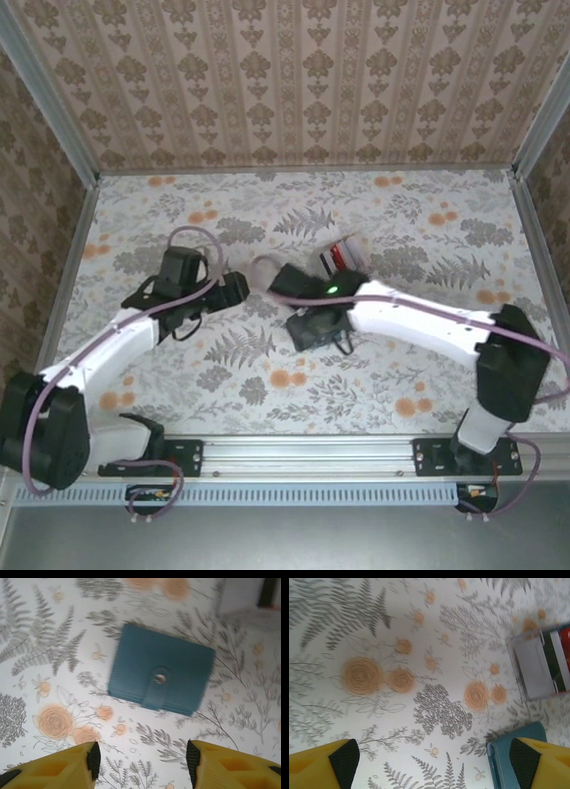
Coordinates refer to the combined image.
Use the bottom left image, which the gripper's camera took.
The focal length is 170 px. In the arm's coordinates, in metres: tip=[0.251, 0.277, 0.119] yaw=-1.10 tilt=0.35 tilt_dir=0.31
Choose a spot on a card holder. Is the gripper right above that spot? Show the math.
Card holder: at (175, 666)
Spot straight below the gripper: (137, 705)
Error right in the image ≈ 0.041 m
Error up in the image ≈ 0.045 m
Image right, in the arm's axes = (cos(yaw), sin(yaw)) = (cos(-1.10), sin(-1.10)) = (0.454, -0.891)
Image up, in the arm's axes = (-sin(yaw), cos(yaw)) = (0.891, 0.454)
Move = error right · image right + error up · image up = 0.041 · (0.454, -0.891) + 0.045 · (0.891, 0.454) = (0.059, -0.016) m
Target = tip + move = (0.251, 0.277) + (0.059, -0.016) = (0.310, 0.261) m
Distance to move = √(0.059² + (-0.016)²) = 0.061 m
Lined up (within 0.02 m)? 0.061 ≥ 0.02, so no
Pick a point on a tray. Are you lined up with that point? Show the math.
Tray: at (239, 595)
Spot straight below the gripper: (137, 705)
Error right in the image ≈ 0.108 m
Error up in the image ≈ 0.117 m
Image right, in the arm's axes = (cos(yaw), sin(yaw)) = (cos(-1.10), sin(-1.10)) = (0.454, -0.891)
Image up, in the arm's axes = (-sin(yaw), cos(yaw)) = (0.891, 0.454)
Move = error right · image right + error up · image up = 0.108 · (0.454, -0.891) + 0.117 · (0.891, 0.454) = (0.153, -0.043) m
Target = tip + move = (0.251, 0.277) + (0.153, -0.043) = (0.404, 0.234) m
Distance to move = √(0.153² + (-0.043)²) = 0.159 m
Lined up (within 0.02 m)? 0.159 ≥ 0.02, so no
